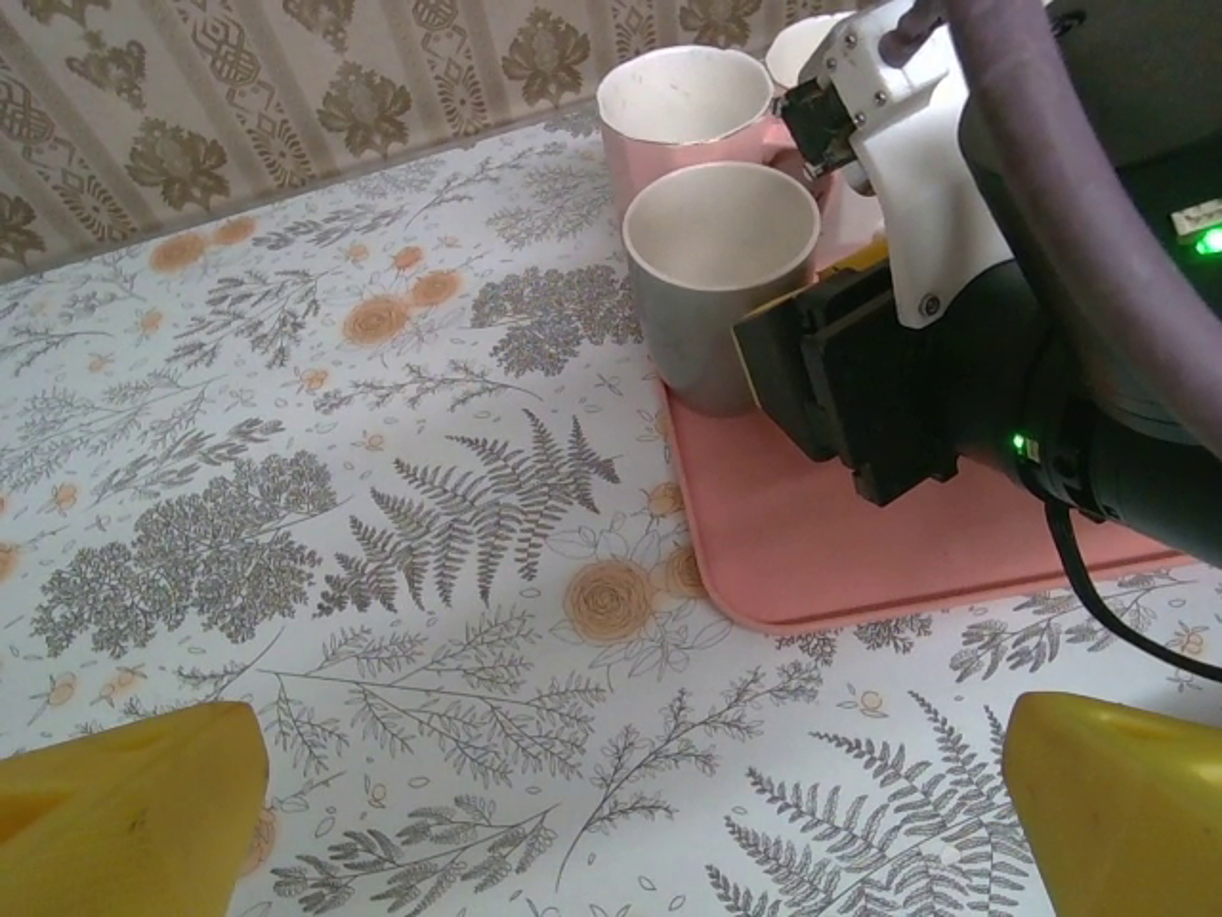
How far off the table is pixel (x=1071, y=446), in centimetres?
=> Around 16.0 centimeters.
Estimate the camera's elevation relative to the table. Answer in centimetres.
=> Around 30.8 centimeters.
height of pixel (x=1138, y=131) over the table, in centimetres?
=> Around 24.6 centimeters.
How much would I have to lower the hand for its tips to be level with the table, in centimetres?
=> Around 21.1 centimeters.
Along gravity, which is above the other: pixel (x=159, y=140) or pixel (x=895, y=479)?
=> Pixel (x=895, y=479).
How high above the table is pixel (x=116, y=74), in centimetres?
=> Around 8.9 centimeters.
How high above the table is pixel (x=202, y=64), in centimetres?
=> Around 8.1 centimeters.
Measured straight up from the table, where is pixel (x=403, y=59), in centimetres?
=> Around 4.9 centimeters.
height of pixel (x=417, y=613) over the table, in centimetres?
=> Around 0.0 centimeters.
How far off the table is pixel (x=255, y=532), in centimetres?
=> Around 0.0 centimeters.
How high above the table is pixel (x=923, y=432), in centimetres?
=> Around 12.3 centimeters.
